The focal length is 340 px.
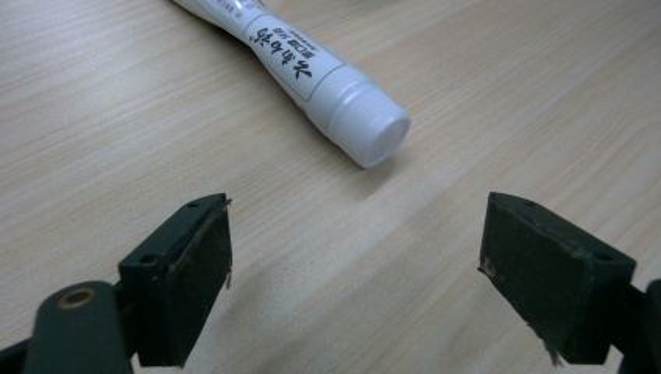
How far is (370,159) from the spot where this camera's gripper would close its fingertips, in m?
0.03

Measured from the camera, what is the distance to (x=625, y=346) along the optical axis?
0.06 meters

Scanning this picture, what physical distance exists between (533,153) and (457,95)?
0.04 meters

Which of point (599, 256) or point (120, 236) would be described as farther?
point (120, 236)

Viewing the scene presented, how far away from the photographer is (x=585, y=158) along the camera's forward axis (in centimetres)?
15.4

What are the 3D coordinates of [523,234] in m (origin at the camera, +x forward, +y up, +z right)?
(0.075, -0.011, 0.043)

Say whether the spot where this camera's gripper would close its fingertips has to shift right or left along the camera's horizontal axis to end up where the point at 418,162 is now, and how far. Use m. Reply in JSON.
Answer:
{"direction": "right", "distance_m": 0.028}

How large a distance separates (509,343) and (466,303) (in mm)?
17

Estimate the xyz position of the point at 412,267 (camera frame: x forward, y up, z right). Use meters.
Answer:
(0.122, -0.029, 0.029)

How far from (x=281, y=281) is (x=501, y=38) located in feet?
0.61

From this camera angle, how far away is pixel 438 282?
120mm

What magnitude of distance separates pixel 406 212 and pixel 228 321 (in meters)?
0.07

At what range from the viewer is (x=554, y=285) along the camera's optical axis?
0.07m

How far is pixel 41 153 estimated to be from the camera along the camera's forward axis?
0.450 feet

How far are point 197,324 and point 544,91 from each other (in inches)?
7.55

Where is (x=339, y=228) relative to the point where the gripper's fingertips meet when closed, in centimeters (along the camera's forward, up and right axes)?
(1.5, -0.8, -0.6)

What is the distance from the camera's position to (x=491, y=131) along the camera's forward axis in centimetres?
15.9

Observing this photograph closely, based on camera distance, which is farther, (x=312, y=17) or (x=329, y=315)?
(x=312, y=17)

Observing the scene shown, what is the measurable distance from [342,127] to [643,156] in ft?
0.47

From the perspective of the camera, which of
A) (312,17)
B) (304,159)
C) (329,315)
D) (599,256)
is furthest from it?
(312,17)

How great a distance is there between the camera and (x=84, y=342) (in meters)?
0.05

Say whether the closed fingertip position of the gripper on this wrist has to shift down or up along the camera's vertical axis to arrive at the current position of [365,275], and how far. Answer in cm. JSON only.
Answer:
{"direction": "down", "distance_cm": 2.4}

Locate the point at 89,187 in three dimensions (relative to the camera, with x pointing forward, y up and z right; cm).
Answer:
(13.1, 0.0, -9.4)

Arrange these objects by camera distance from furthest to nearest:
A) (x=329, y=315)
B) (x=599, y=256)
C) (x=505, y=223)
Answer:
(x=329, y=315) > (x=505, y=223) > (x=599, y=256)

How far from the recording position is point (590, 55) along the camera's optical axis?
0.638 feet

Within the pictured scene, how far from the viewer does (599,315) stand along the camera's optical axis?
6.1 centimetres

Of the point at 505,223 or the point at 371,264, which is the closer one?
the point at 505,223
